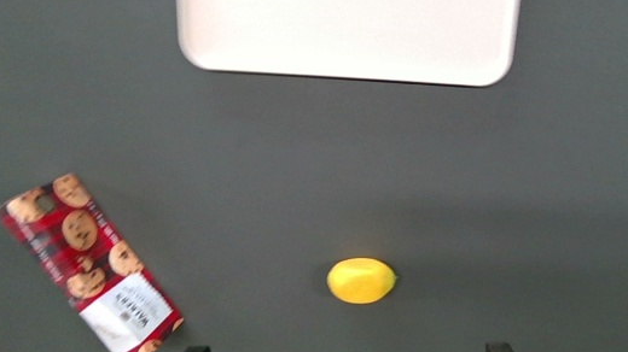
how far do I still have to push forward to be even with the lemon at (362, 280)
0.403 m.
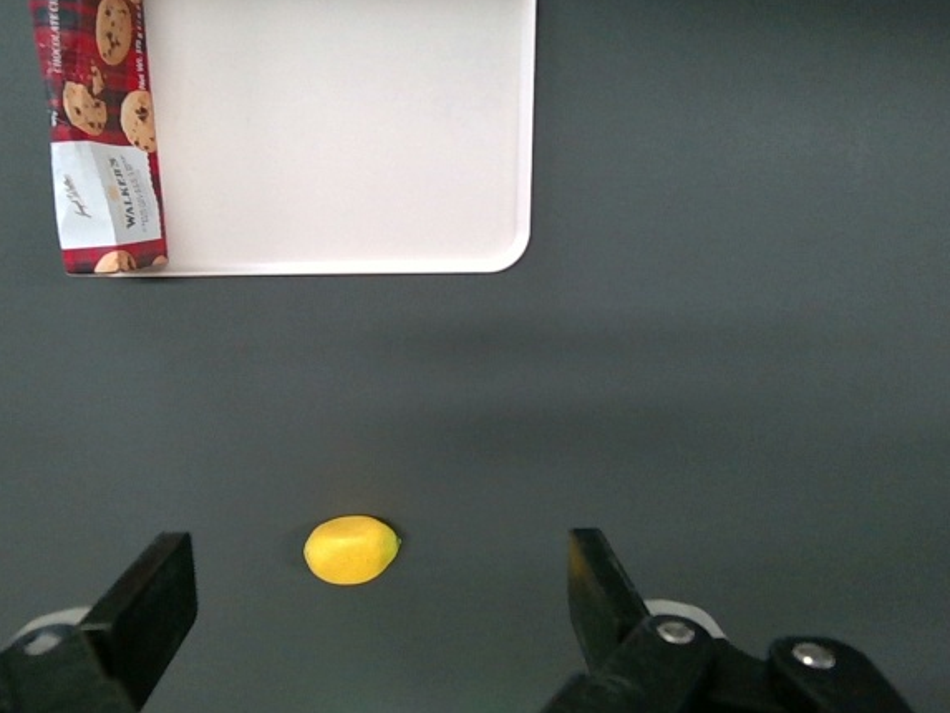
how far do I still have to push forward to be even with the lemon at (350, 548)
0.372 m.
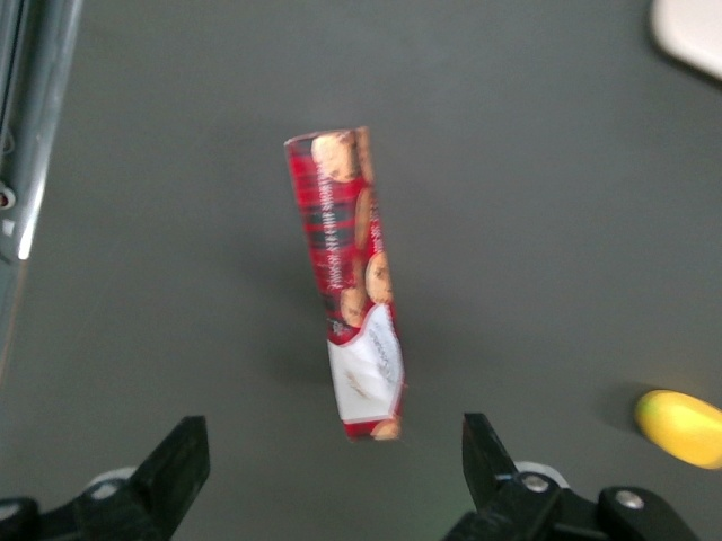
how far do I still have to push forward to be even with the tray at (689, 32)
0.188 m.
